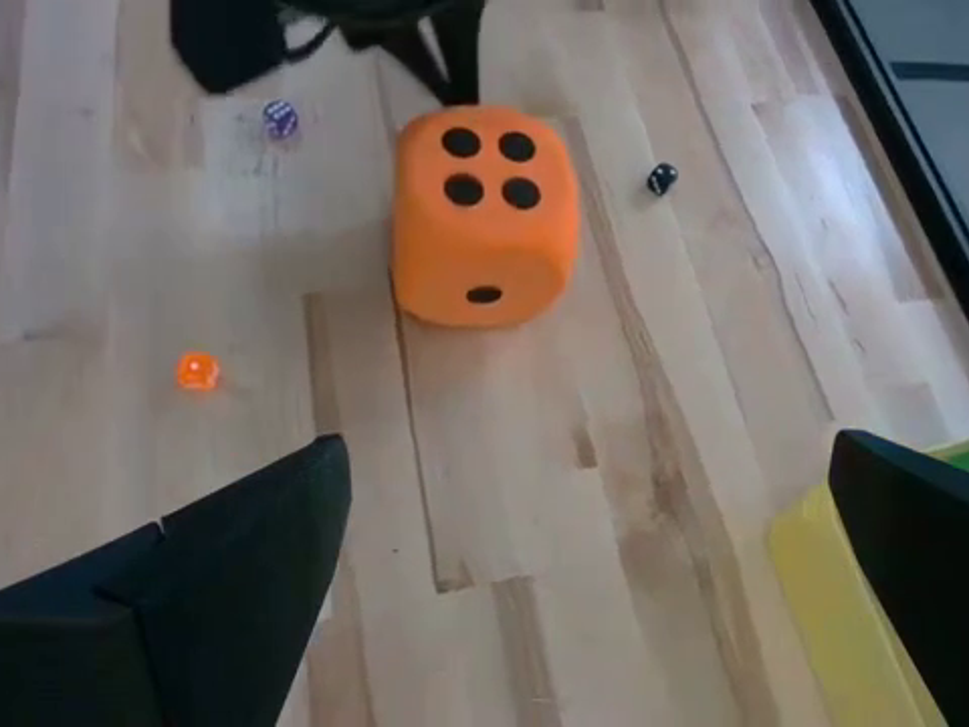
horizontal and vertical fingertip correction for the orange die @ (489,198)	3 cm left, 2 cm up
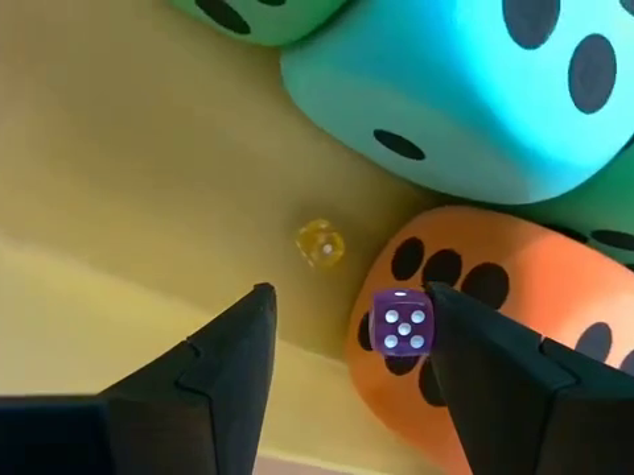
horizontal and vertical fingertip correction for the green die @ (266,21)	2 cm left, 7 cm up
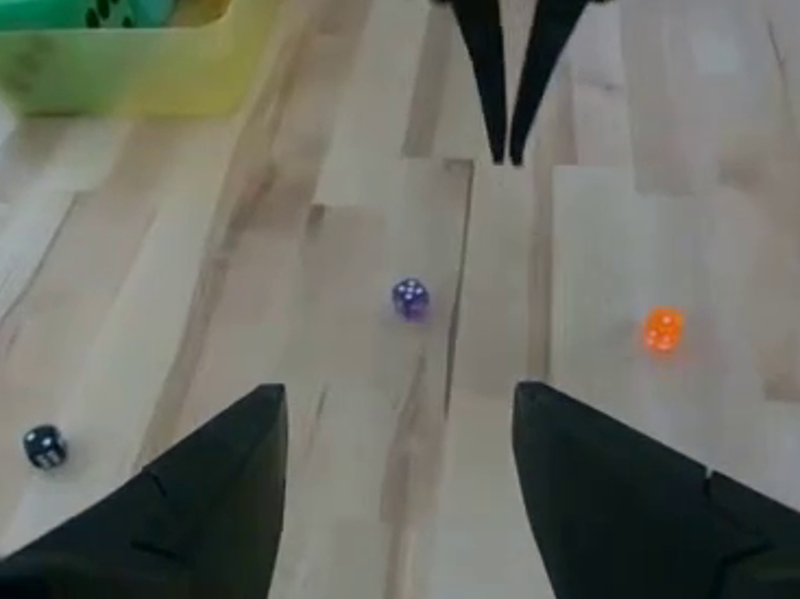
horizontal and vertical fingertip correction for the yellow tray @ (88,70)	17 cm left, 3 cm up
